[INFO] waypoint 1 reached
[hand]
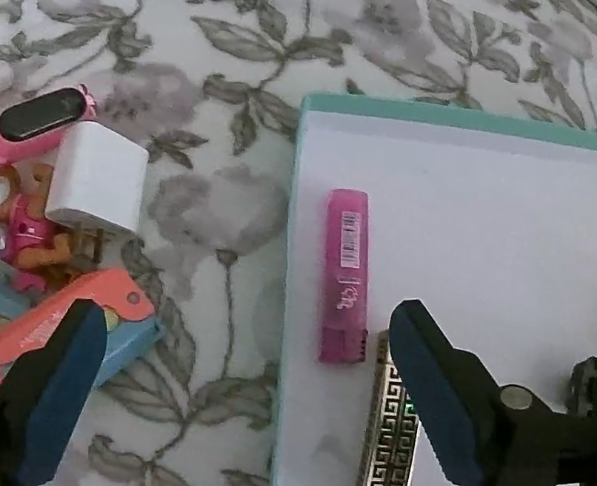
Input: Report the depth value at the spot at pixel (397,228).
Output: around 22.6 cm
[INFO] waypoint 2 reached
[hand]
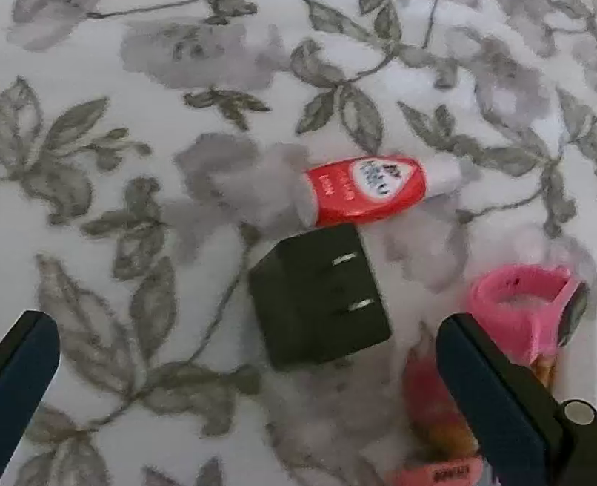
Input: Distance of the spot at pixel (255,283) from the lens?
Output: around 16.6 cm
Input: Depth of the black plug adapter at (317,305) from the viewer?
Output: around 13.0 cm
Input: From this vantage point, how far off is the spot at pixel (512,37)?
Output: around 25.6 cm
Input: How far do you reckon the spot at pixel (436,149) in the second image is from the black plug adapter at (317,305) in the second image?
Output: around 12.2 cm
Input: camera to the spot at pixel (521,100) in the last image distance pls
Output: around 23.3 cm
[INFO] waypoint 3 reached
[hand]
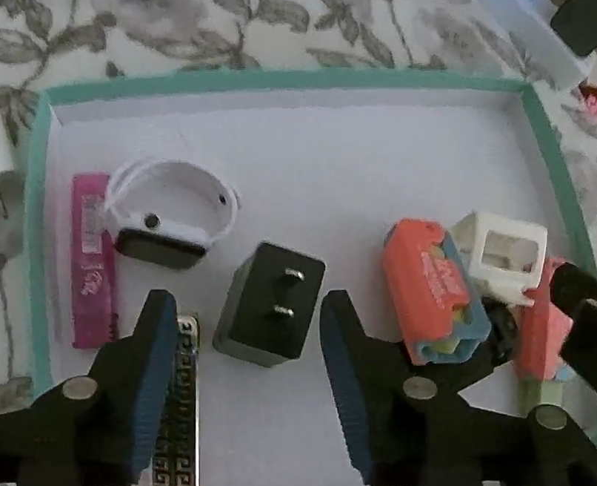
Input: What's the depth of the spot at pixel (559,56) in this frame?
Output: around 30.7 cm
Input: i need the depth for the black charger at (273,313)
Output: around 15.8 cm
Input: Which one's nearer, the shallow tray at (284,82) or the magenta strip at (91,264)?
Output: the magenta strip
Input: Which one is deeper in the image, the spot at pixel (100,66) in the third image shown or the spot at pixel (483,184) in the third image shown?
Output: the spot at pixel (483,184) in the third image shown
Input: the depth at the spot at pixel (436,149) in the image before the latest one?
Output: around 21.5 cm
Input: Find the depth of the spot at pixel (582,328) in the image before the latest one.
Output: around 16.5 cm
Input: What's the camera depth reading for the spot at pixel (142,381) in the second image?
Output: around 15.8 cm
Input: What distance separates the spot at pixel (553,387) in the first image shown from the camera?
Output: around 21.1 cm
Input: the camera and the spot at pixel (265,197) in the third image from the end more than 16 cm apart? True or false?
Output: true
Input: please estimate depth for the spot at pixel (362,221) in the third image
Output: around 23.6 cm
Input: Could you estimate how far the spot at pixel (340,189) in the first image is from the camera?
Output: around 22.8 cm
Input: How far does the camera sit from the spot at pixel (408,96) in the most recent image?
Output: around 25.7 cm
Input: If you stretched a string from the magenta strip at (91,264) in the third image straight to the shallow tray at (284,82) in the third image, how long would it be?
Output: around 13.0 cm
